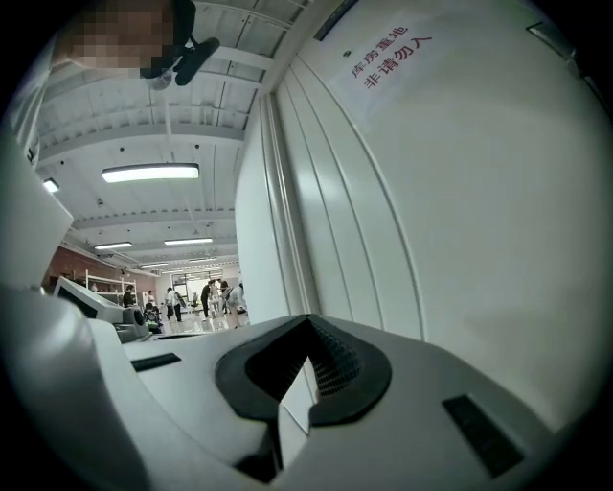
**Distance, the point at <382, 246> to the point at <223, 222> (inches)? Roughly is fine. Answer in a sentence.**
In the real scene, the point at <382, 246> and the point at <223, 222> are separated by 134 in, point to point.

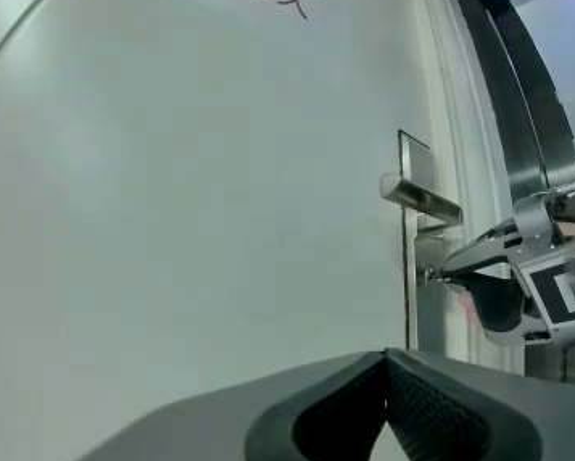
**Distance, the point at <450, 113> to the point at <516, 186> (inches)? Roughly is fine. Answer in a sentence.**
In the real scene, the point at <450, 113> and the point at <516, 186> are separated by 12 in, point to point.

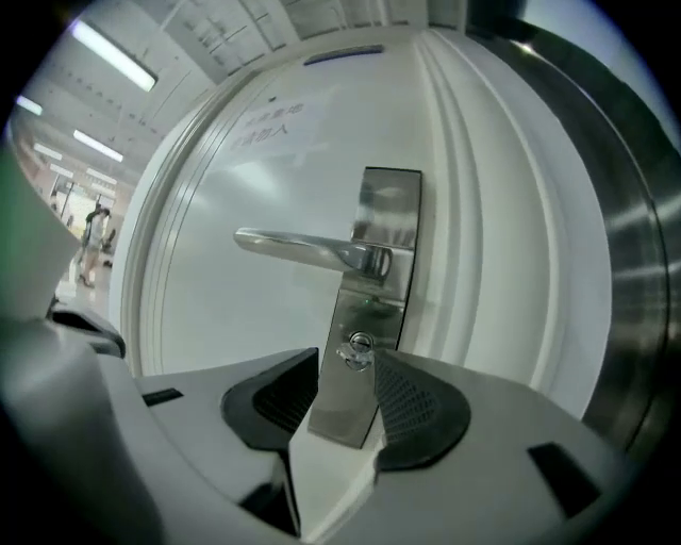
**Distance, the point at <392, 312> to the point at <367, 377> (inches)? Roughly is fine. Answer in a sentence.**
In the real scene, the point at <392, 312> and the point at <367, 377> are separated by 3 in, point to point.

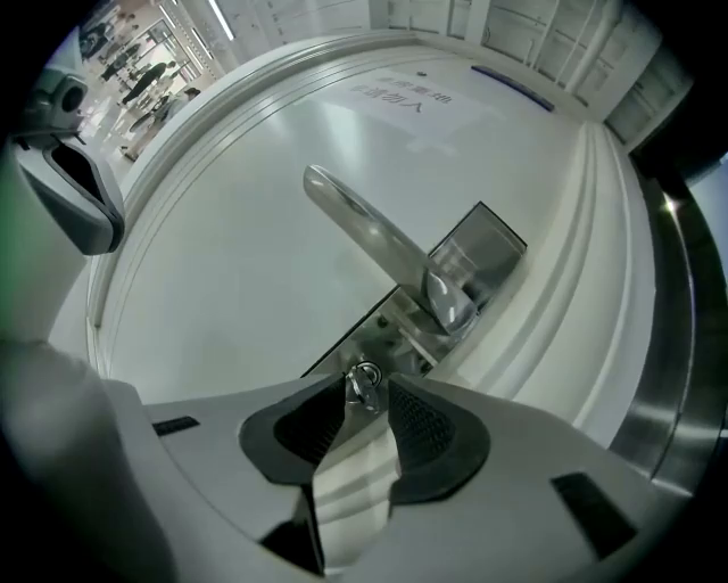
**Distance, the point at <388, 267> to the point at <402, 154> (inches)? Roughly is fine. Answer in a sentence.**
In the real scene, the point at <388, 267> and the point at <402, 154> are separated by 7 in, point to point.

